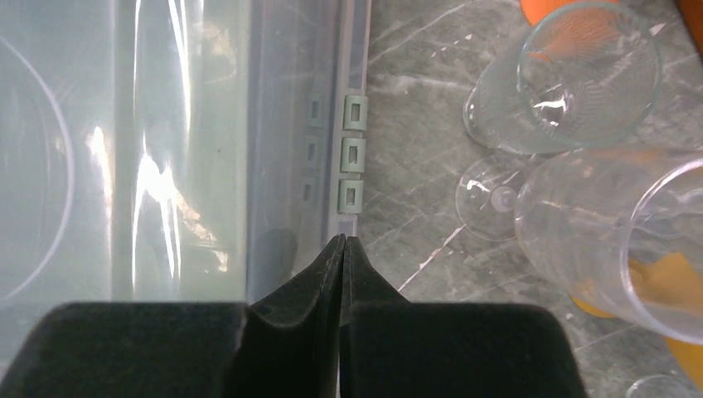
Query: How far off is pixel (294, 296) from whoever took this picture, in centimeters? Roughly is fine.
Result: 8 centimeters.
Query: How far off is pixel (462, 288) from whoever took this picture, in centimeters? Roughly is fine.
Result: 29 centimeters.
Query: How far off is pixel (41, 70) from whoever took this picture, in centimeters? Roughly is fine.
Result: 23 centimeters.
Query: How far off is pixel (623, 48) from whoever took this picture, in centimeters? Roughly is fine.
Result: 17 centimeters.
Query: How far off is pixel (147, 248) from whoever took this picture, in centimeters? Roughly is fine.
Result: 25 centimeters.
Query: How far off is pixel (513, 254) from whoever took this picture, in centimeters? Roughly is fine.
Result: 29 centimeters.
